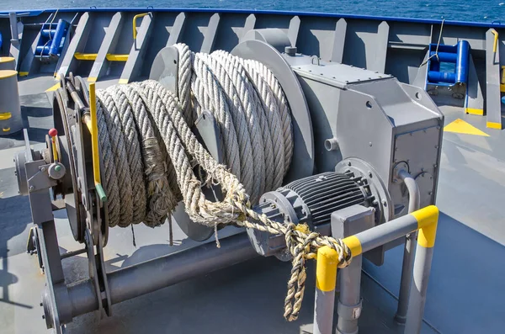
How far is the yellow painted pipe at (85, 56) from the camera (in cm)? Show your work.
Edge pixels: (73, 55), (96, 57)
Actual span ≈ 35.4 cm
Span in the image = sqrt((96 - 73)^2 + (57 - 55)^2) = 23 px
Focal length ≈ 510 px
Distance from the camera = focal length * actual span / span in the image = 510 * 35.4 / 23 = 785.0 cm
